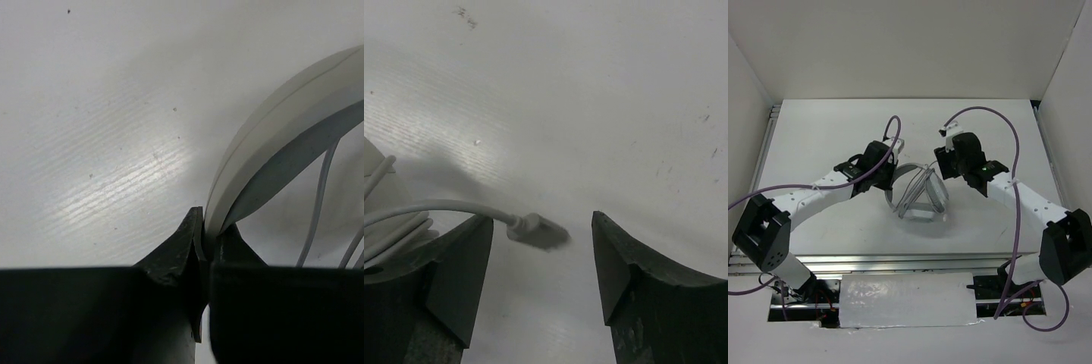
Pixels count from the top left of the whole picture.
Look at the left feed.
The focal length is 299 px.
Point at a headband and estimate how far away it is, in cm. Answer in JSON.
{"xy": [301, 98], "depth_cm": 9.2}
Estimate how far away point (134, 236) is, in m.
0.252
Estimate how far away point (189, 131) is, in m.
0.244
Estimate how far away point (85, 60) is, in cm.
23.2
